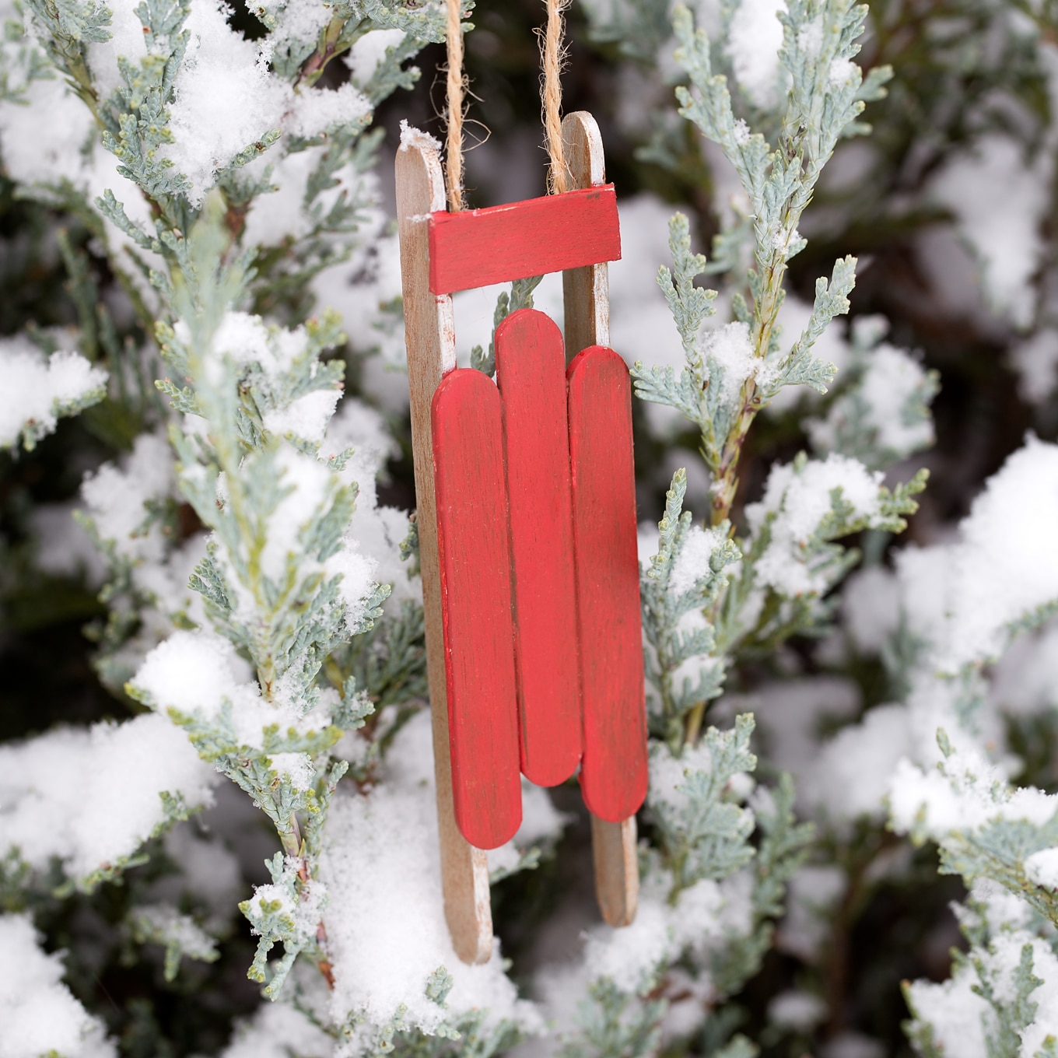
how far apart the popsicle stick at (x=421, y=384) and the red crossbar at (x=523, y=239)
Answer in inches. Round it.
1 in.

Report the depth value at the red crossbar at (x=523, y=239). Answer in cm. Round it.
20 cm.

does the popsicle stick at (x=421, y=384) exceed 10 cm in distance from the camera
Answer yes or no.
Yes.

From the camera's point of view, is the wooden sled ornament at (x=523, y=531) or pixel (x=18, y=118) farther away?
Pixel (x=18, y=118).

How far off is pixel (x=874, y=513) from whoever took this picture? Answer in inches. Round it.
9 in.

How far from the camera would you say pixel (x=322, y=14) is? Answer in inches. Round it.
8 in.

